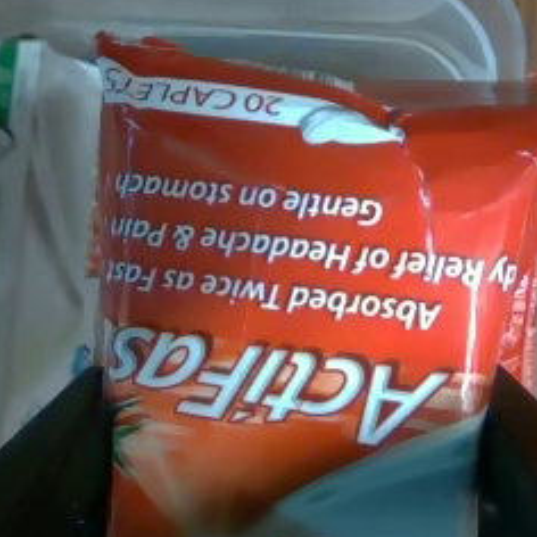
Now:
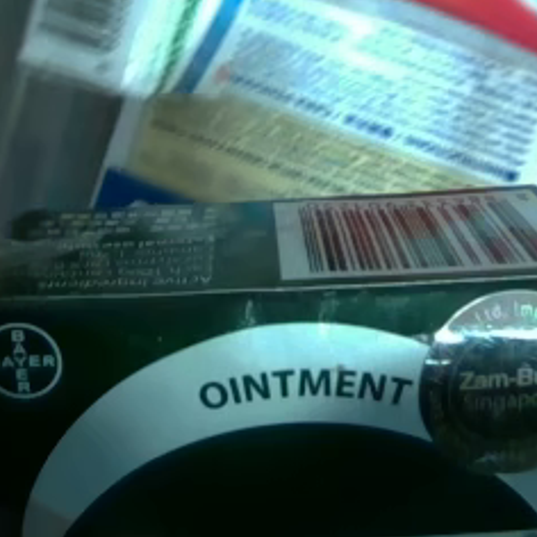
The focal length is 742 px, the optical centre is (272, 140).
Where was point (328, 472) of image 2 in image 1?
moved
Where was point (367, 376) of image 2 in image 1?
out of view
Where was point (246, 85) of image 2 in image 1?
hidden
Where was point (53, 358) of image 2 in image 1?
moved
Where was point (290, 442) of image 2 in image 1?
moved
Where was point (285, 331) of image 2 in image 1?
out of view
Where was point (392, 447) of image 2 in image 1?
moved
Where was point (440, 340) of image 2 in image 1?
out of view
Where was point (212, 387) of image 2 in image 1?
out of view
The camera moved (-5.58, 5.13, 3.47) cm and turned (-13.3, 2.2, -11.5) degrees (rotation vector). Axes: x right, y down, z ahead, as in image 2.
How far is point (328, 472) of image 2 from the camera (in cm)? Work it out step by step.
Match in image 1: it moved, so can't triangulate
Depth by eye ≈ 7.0 cm
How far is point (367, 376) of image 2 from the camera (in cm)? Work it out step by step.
Match in image 1: out of view, so can't triangulate
Depth by eye ≈ 6.7 cm
